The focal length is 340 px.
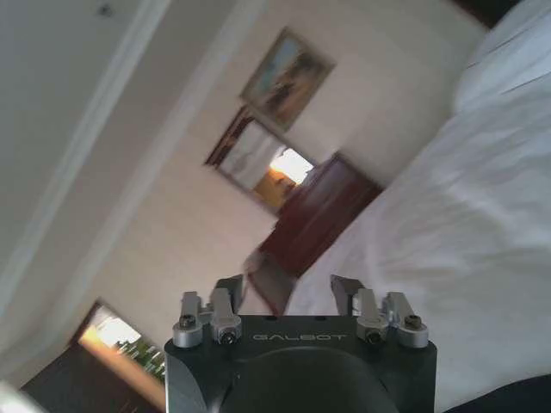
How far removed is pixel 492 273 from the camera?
45.6 cm

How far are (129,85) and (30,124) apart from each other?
2.499 ft

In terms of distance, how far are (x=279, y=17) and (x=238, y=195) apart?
179.4 centimetres

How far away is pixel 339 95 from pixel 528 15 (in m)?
2.272

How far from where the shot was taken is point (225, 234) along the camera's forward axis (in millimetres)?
3747

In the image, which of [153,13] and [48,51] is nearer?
[48,51]

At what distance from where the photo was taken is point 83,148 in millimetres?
2734

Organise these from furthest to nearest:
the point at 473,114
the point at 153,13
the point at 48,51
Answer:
the point at 153,13 → the point at 48,51 → the point at 473,114

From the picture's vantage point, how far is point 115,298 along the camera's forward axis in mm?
4203

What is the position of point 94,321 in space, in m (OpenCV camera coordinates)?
(-2.355, 1.493, 4.446)

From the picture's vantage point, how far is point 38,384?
13.012 ft

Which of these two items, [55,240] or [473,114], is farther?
[55,240]

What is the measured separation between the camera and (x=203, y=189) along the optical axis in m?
3.700

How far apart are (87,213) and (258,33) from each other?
247.3cm

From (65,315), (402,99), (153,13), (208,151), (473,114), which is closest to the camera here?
(473,114)

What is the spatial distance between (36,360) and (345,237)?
4630 mm

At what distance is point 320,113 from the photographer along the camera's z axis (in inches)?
129.54

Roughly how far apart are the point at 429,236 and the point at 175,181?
11.086 feet

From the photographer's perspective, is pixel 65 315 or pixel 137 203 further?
pixel 65 315

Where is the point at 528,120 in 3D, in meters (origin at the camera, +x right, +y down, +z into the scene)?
(0.509, -0.175, 0.663)

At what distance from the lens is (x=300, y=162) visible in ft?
11.153

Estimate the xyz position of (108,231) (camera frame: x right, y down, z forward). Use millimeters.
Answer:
(-1912, 256, 3925)

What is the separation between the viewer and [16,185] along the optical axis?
8.145 feet
